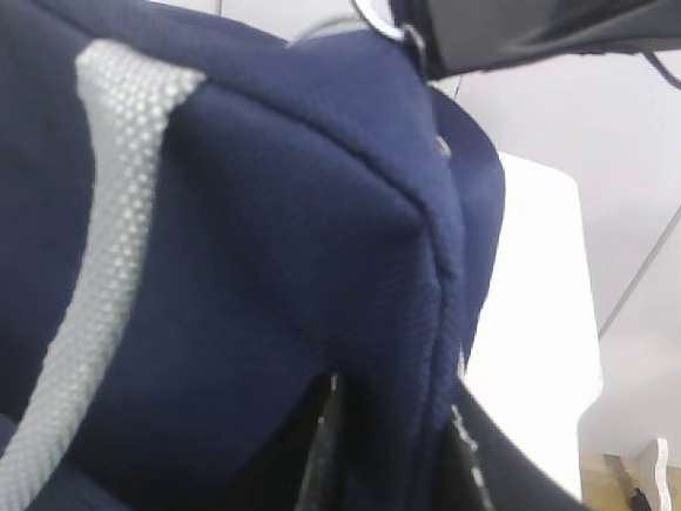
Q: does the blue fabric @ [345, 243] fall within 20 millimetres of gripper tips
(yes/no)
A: No.
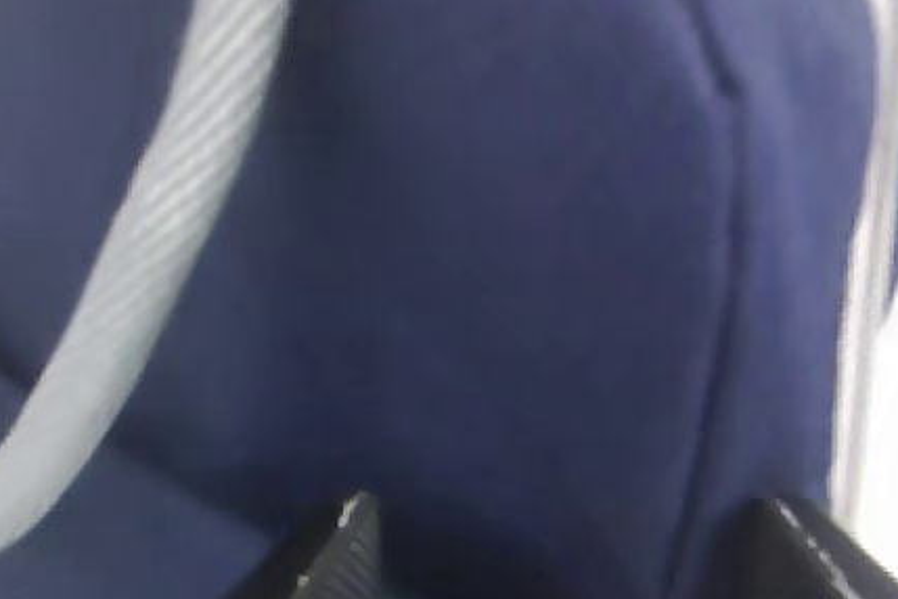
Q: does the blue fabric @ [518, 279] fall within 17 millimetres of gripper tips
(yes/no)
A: No.
